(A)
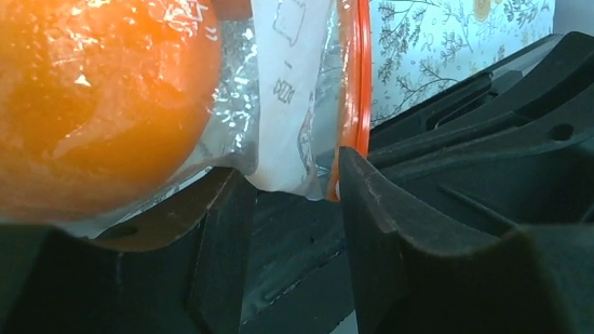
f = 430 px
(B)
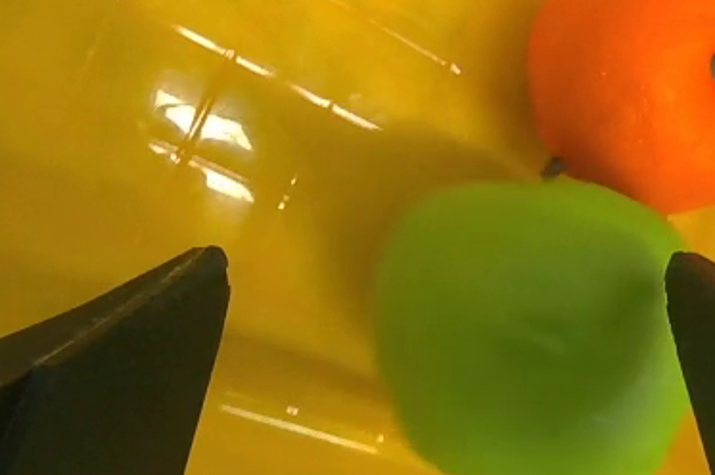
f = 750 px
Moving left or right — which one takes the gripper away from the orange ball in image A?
right

